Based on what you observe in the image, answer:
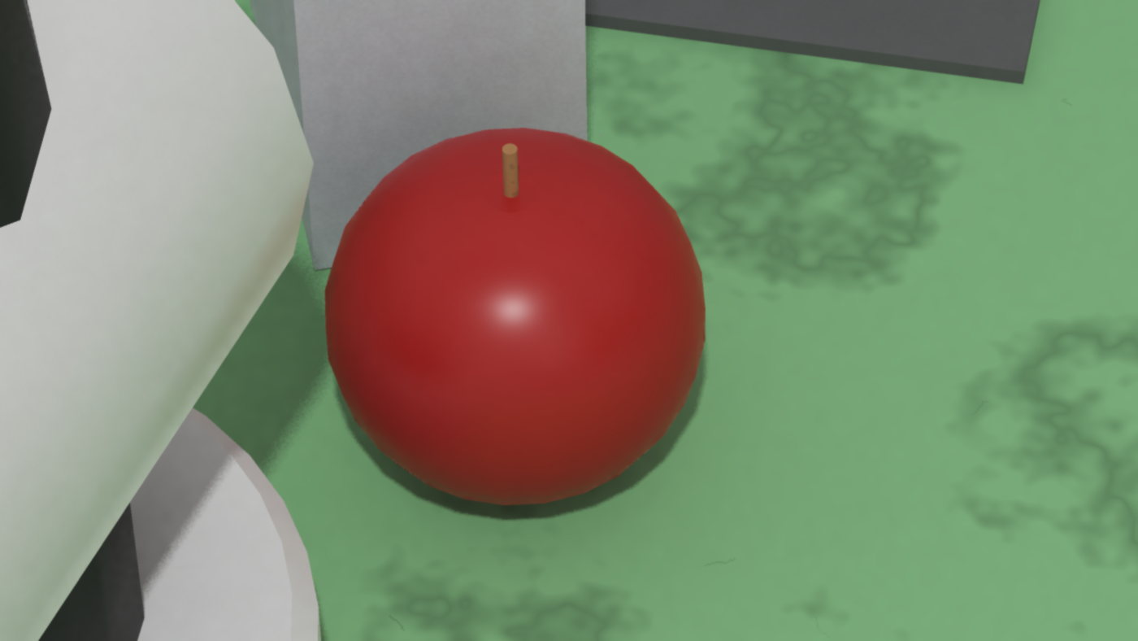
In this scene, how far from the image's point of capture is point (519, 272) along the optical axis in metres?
0.771

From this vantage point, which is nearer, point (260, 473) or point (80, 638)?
point (80, 638)

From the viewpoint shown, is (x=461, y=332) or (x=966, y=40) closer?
(x=461, y=332)

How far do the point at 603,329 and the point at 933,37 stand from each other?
140 mm

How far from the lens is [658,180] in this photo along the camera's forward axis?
865 millimetres

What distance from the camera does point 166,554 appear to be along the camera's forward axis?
760mm

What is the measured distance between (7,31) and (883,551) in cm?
21.8

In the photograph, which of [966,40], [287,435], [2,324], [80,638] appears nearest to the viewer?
[2,324]

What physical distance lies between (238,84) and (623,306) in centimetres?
10.5

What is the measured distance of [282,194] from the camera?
708mm

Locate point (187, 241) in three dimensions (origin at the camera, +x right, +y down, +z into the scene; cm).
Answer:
(-5.5, -1.2, 68.5)

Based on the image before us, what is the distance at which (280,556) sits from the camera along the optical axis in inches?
29.89

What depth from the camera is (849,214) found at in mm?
858

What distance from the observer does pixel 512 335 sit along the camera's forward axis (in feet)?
2.526

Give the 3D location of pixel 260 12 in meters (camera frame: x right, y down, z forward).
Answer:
(-0.057, -0.057, 0.877)

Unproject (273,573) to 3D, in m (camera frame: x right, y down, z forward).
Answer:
(-0.047, 0.041, 0.757)

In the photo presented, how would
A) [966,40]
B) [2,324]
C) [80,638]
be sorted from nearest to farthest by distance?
[2,324] < [80,638] < [966,40]

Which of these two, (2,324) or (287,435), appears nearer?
(2,324)

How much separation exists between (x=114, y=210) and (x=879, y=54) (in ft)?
0.810

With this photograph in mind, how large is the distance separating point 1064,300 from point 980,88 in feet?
0.183

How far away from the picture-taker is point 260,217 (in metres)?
0.703

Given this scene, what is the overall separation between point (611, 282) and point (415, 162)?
4.3 centimetres

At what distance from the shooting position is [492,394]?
0.772m
